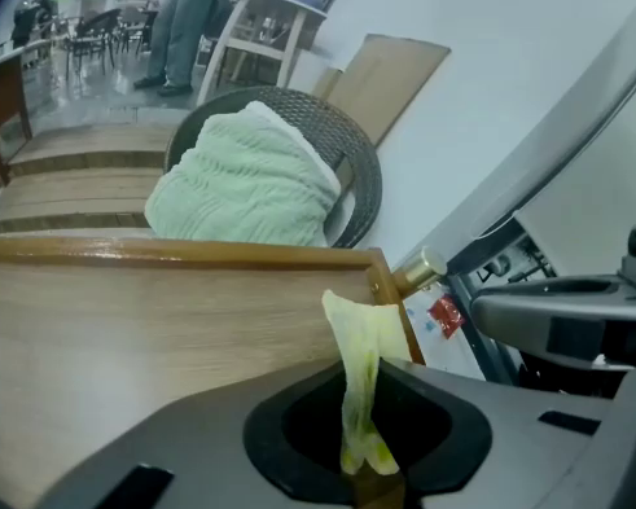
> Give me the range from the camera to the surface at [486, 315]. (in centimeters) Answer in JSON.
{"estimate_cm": 8.2}
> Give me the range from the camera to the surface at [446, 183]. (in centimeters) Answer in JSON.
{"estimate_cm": 34.8}
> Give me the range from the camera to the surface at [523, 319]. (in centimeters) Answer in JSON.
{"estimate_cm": 6.0}
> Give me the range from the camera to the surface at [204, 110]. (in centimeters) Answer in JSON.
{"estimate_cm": 43.2}
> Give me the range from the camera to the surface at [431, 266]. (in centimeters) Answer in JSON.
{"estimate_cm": 10.7}
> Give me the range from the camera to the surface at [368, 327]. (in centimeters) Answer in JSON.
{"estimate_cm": 10.8}
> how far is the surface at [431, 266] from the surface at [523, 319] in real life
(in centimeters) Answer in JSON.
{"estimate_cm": 6.1}
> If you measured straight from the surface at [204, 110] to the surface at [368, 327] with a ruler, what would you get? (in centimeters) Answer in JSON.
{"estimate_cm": 62.7}
